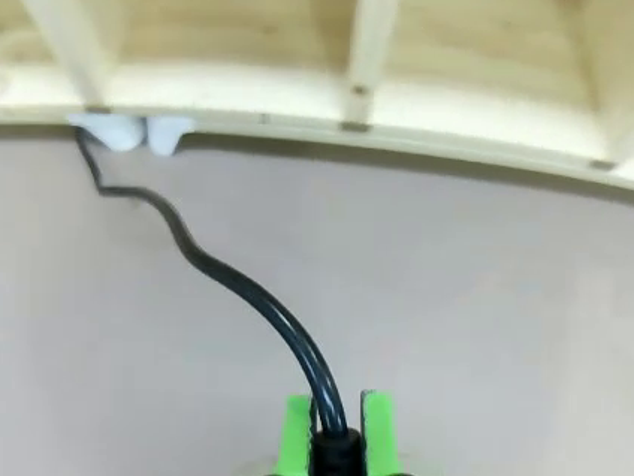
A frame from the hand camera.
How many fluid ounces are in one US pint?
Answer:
16 fluid ounces
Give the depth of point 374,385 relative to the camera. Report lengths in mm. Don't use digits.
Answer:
three hundred seventy-four millimetres
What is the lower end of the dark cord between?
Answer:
It is between the two bright green gripper fingers.
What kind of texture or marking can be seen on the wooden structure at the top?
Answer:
The pale wood has a faint natural grain with a few small dark marks.
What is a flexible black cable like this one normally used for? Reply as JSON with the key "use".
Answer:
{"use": "carrying electrical power or signals"}
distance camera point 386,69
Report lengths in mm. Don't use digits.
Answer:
three hundred seventy-six millimetres
